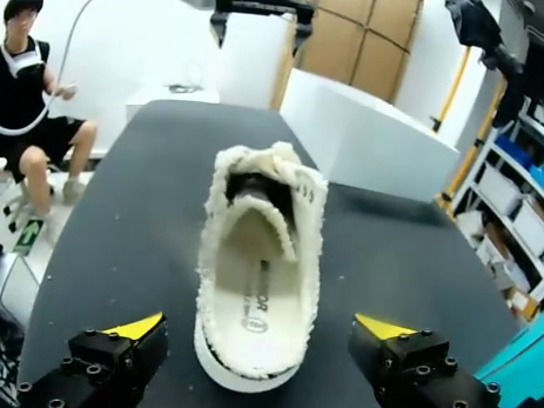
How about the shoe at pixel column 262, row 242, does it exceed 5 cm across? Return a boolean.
True
